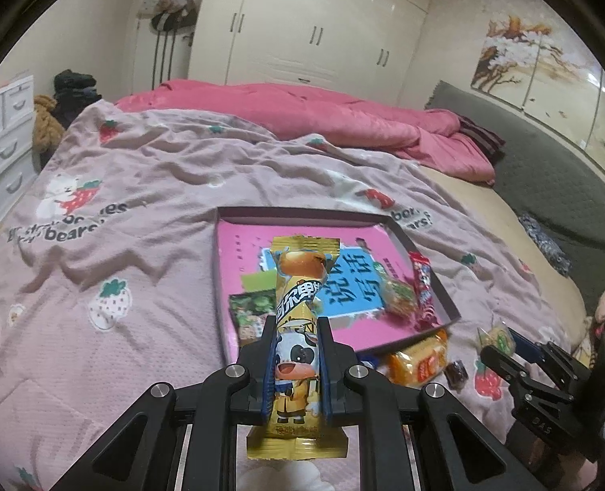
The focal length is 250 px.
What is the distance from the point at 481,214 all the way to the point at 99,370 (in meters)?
1.066

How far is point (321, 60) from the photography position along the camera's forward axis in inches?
81.21

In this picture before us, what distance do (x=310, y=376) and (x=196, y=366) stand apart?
15.3 cm

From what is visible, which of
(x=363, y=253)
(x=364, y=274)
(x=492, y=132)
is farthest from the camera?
(x=492, y=132)

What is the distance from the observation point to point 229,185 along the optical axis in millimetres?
418

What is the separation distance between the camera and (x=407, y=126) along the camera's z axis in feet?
3.091

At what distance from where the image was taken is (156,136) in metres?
0.441

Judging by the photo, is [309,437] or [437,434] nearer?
[437,434]

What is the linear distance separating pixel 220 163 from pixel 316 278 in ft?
1.359

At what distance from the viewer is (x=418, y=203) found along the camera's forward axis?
0.551 m

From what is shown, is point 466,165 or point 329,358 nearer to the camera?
point 329,358

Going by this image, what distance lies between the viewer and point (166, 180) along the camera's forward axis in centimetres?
36.7

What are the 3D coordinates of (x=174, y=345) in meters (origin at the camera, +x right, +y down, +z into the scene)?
(-0.119, 0.092, 0.195)

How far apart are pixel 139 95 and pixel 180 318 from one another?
88.2 centimetres

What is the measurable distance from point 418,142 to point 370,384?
1.143m

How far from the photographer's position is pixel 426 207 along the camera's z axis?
54.3 cm

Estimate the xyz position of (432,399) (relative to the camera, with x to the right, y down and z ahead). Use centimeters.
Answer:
(4.0, 4.6, 5.8)

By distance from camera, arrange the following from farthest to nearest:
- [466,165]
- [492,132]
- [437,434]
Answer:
[492,132] → [466,165] → [437,434]

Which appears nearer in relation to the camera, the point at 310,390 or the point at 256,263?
the point at 310,390

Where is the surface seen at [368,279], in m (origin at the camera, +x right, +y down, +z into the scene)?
(0.092, 0.047, 0.334)

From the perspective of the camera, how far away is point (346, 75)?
2.229m

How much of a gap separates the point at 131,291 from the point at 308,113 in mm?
706

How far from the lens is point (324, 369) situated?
0.082 meters
